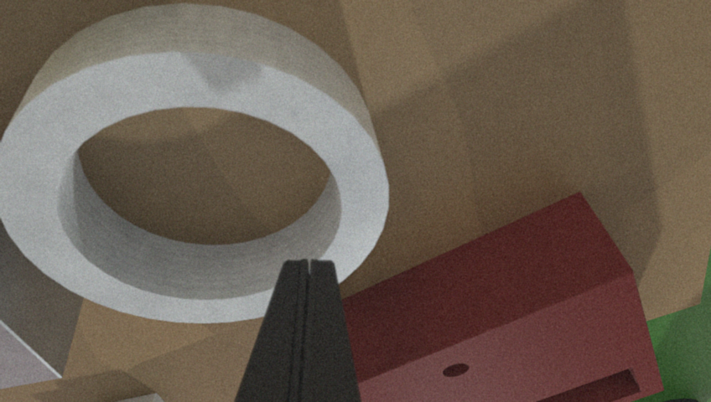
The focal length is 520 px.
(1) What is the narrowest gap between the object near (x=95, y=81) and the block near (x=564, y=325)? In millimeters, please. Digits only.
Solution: 39
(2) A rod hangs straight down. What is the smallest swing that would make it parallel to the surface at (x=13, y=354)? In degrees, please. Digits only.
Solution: 90
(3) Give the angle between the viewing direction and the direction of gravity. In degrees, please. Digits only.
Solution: 45
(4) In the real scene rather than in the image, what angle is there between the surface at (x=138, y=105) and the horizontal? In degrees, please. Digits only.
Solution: 0
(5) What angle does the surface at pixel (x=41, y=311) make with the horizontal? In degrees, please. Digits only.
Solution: 90
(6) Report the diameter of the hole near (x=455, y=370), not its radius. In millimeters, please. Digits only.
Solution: 11
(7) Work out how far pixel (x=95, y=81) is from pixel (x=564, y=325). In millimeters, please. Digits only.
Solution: 169
